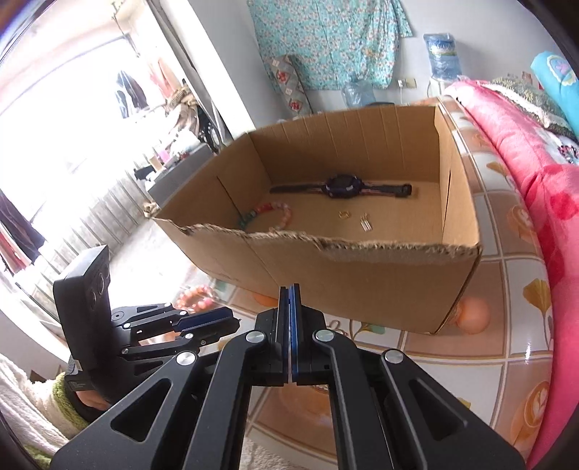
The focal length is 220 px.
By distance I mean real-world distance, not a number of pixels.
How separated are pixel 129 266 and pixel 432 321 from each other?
6.733ft

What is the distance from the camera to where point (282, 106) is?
1846 mm

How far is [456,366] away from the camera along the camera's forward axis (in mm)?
114

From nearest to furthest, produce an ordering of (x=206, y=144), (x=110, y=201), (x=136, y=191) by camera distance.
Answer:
(x=206, y=144), (x=110, y=201), (x=136, y=191)

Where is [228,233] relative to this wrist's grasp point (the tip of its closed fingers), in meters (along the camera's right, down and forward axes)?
(-0.042, -0.041, 0.023)

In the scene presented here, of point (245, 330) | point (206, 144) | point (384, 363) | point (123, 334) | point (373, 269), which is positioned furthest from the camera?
point (206, 144)

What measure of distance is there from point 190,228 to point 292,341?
0.145 meters

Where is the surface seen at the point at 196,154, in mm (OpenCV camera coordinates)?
(-647, -606, 1420)

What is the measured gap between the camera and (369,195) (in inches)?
11.41

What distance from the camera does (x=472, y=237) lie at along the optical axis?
0.249ft

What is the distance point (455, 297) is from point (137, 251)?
213.7 centimetres

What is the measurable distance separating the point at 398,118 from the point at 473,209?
0.668 ft

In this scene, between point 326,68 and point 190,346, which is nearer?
point 190,346

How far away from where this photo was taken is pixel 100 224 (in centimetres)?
176.5

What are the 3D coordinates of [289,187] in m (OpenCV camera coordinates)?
(0.004, -0.089, 0.375)

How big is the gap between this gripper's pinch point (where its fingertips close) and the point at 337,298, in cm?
4.9

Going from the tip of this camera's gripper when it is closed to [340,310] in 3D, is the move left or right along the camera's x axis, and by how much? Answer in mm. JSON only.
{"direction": "right", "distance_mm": 44}

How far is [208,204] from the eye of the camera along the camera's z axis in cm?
30.2

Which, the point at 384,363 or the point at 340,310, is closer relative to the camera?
the point at 384,363

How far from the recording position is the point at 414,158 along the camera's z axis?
251mm

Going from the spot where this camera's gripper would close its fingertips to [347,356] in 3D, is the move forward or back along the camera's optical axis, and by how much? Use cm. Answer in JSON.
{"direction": "back", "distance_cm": 6.4}

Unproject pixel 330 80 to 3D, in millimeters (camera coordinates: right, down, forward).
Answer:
(392, -1427, 1607)

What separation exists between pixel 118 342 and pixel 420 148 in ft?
1.296

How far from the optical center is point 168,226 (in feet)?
0.711

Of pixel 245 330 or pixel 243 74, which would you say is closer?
pixel 245 330

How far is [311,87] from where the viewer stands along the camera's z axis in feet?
5.639

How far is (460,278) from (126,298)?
5.760ft
